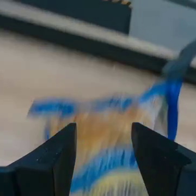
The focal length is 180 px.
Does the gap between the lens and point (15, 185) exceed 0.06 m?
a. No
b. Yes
a.
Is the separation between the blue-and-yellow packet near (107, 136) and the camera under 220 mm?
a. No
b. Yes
b.
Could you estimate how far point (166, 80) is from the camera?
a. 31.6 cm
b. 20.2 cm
b.
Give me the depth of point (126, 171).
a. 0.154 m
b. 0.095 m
a.
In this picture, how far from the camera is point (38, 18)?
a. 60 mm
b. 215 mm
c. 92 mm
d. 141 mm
b.
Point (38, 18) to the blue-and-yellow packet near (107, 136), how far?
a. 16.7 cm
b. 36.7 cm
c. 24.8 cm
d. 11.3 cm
a.
